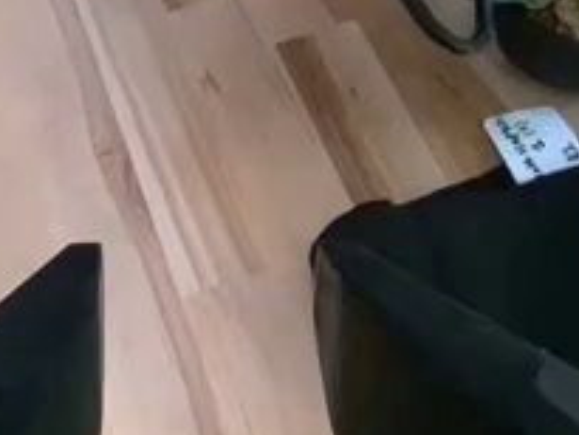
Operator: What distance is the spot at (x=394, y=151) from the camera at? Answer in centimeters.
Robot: Roughly 43.9 centimeters.
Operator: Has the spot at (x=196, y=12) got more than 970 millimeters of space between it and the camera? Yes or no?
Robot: No.
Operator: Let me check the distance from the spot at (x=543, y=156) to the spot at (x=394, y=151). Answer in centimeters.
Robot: Roughly 6.5 centimeters.
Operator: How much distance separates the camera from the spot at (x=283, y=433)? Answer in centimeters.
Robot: Roughly 37.9 centimeters.
